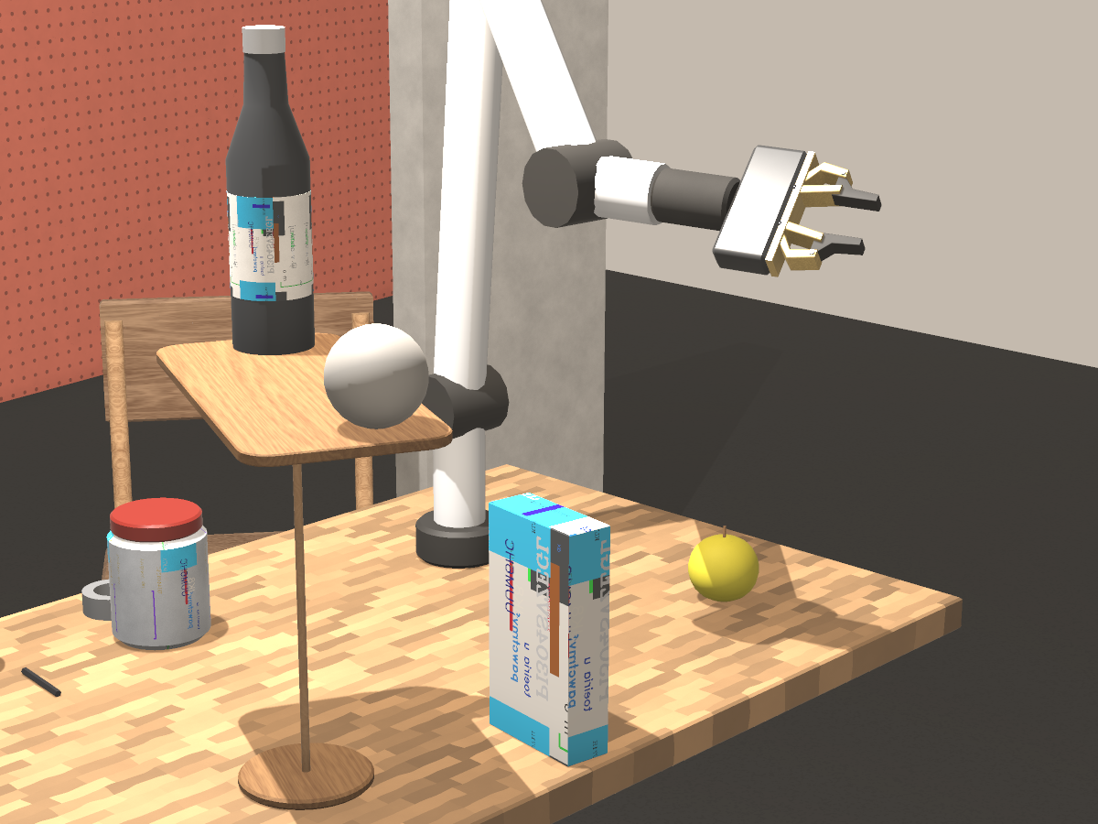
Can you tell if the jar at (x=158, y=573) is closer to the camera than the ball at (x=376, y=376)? no
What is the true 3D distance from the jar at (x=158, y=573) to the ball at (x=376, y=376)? approximately 1.6 feet
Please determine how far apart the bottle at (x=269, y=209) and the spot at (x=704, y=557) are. approximately 1.8 feet
